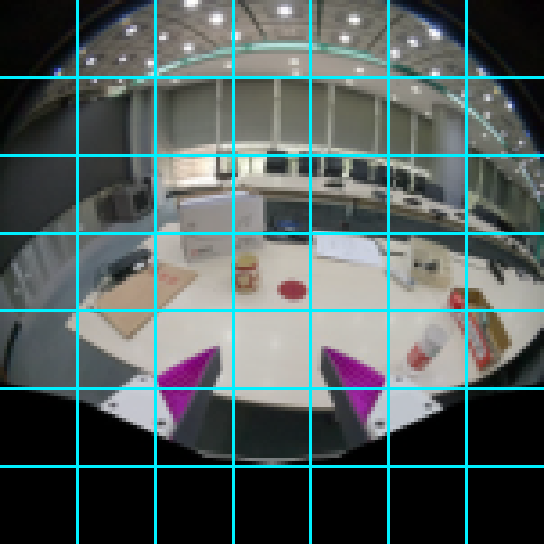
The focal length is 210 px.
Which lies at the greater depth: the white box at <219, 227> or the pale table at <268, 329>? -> The white box
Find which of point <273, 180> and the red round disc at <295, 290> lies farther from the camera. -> Point <273, 180>
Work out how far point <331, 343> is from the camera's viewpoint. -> 48.5 cm
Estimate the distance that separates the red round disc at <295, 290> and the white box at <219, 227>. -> 34.6 cm
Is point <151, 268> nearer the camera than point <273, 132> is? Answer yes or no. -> Yes
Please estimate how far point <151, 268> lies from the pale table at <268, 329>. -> 52.4 cm
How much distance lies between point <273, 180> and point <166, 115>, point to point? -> 387.1 cm
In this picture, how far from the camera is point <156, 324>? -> 51.2 cm
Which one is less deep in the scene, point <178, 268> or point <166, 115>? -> Point <178, 268>
